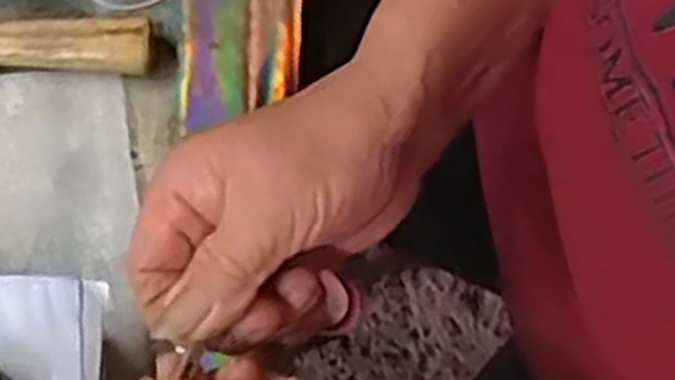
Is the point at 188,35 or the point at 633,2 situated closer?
the point at 633,2

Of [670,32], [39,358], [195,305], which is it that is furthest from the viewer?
[39,358]

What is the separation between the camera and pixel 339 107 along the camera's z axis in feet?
1.072

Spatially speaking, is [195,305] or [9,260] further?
[9,260]

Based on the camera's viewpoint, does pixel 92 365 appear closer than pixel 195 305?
No

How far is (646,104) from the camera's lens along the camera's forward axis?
29.9cm

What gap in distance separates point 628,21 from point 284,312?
136 mm

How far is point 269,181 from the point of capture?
1.026ft

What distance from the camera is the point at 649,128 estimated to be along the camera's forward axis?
0.300 metres

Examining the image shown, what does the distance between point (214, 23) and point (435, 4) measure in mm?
163

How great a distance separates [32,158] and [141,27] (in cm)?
7.4

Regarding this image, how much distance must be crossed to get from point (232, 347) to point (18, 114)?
181 mm

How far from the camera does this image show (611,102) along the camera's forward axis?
1.028 feet

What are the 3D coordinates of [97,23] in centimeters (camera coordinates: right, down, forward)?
(-10.4, -7.2, 44.7)

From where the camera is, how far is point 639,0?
0.960 feet

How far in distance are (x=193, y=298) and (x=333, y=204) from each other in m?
0.053

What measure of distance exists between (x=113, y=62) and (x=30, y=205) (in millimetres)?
72

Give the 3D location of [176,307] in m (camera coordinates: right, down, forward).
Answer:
(-0.050, 0.036, 0.323)

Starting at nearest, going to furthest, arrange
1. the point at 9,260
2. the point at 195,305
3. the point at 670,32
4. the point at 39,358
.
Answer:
the point at 670,32, the point at 195,305, the point at 39,358, the point at 9,260

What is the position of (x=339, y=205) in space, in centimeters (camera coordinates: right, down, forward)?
(0.0, 0.5, 31.6)

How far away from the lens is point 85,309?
0.385m

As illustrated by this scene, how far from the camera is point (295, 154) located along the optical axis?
316 mm

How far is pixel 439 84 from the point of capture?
33.6 centimetres
